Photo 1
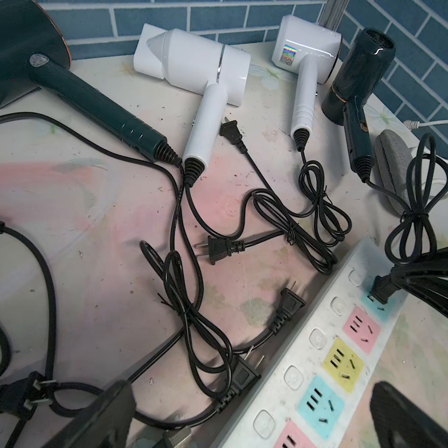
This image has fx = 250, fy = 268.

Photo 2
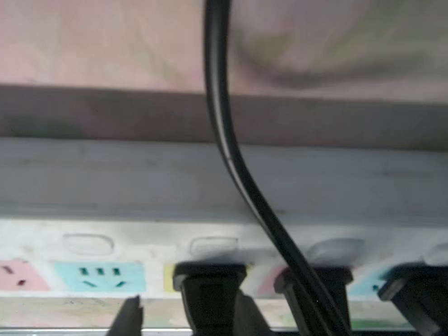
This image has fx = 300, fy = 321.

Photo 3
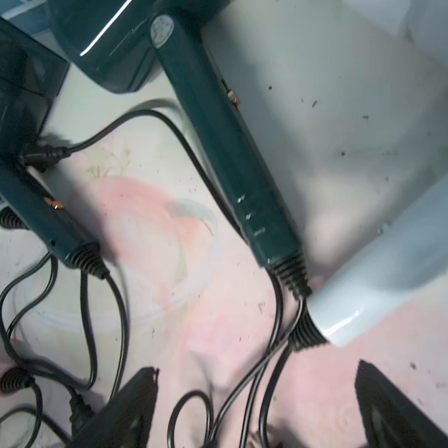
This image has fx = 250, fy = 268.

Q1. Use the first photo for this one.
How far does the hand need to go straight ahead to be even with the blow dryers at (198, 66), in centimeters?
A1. 33.4

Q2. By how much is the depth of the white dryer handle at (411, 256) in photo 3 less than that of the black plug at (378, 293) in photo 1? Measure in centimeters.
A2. 14.4

